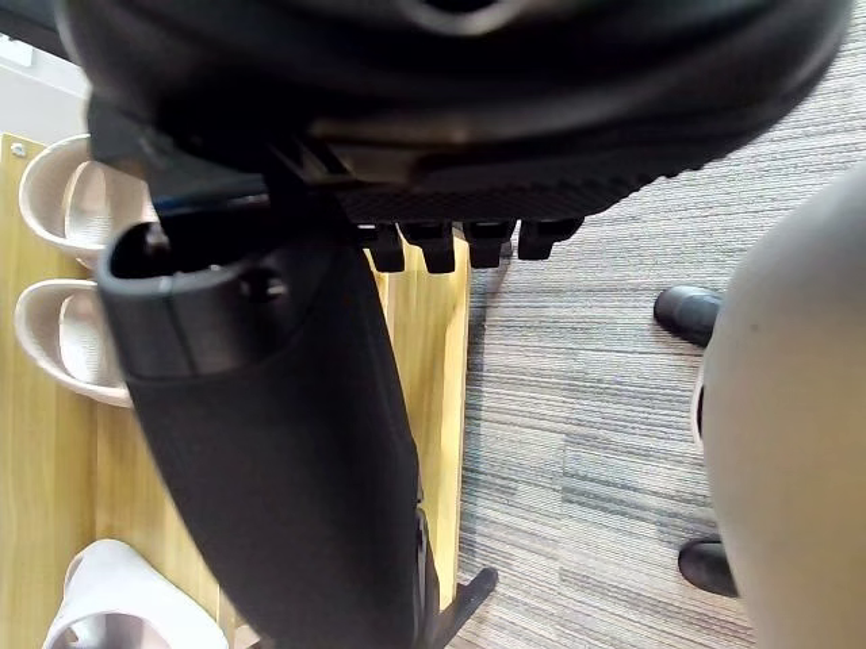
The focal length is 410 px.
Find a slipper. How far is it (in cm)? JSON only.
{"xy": [61, 327], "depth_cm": 26.7}
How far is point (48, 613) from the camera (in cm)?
34.9
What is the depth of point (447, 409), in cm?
58.5
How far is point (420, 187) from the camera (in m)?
0.057
